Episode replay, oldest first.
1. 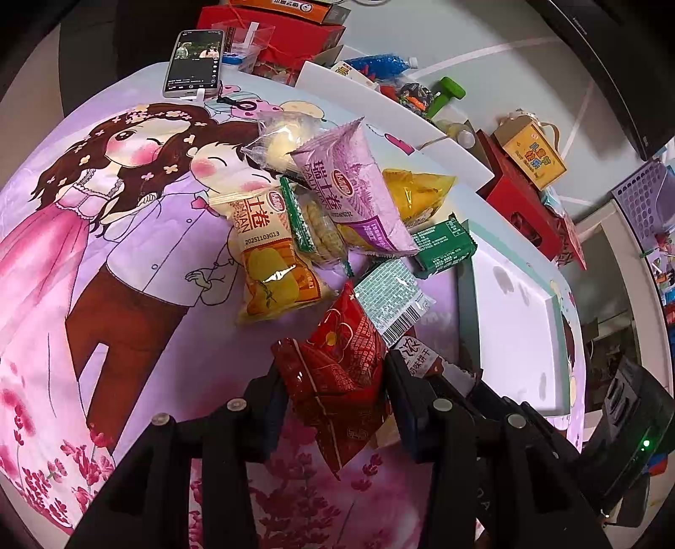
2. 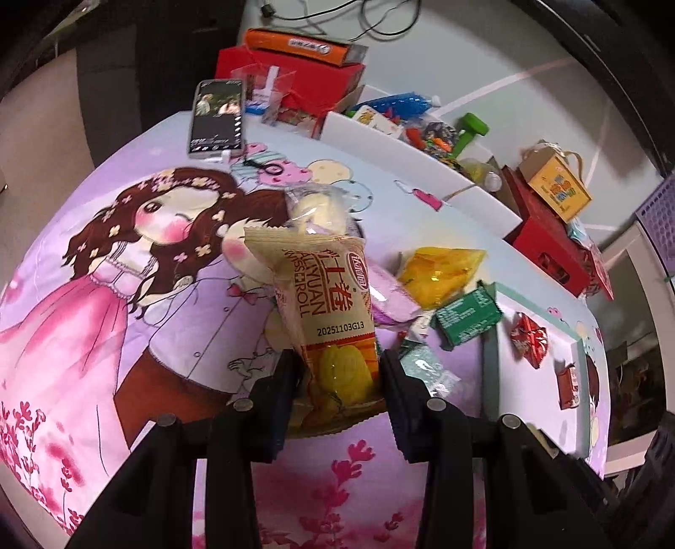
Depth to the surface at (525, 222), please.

0.43 m

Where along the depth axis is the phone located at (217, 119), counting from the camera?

0.27 m

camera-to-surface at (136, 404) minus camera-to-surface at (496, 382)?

-0.08 m

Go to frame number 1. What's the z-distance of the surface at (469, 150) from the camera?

0.51 m

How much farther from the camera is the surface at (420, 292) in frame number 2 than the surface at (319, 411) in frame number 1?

0.10 m

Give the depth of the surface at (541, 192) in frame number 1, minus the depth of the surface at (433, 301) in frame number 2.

0.36 m

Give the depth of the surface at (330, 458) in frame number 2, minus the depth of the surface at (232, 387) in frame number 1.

0.02 m

